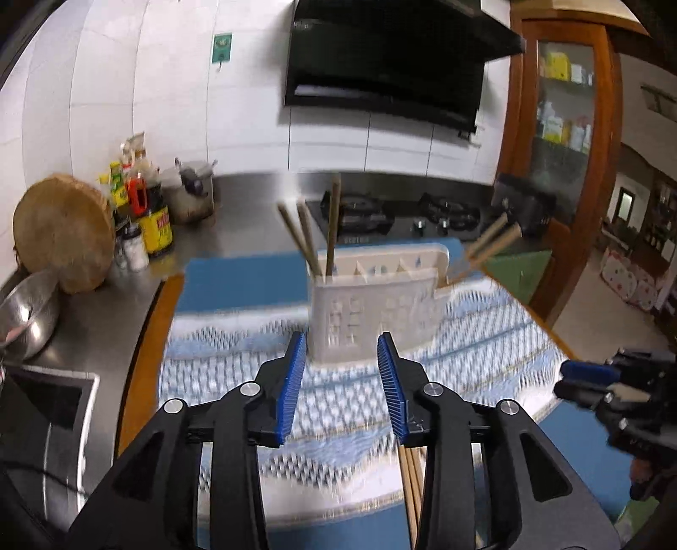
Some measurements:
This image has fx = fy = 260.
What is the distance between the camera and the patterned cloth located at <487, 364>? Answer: That's 13.9 inches.
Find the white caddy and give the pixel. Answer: <375, 311>
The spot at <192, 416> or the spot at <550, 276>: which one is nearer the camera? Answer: The spot at <192, 416>, it seems.
